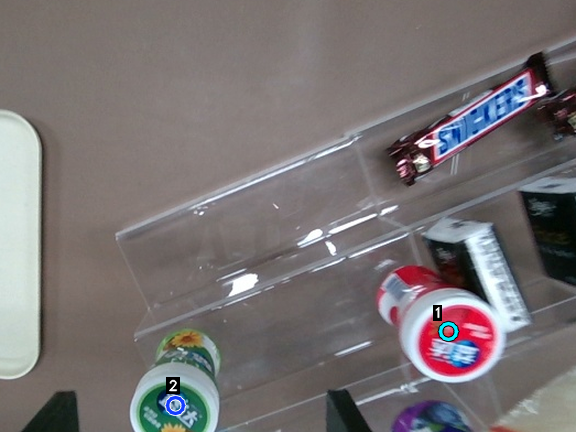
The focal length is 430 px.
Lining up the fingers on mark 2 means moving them 26 mm to the left and 55 mm down.
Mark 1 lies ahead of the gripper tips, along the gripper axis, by 92 mm.
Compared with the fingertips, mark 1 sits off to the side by 135 mm to the right.
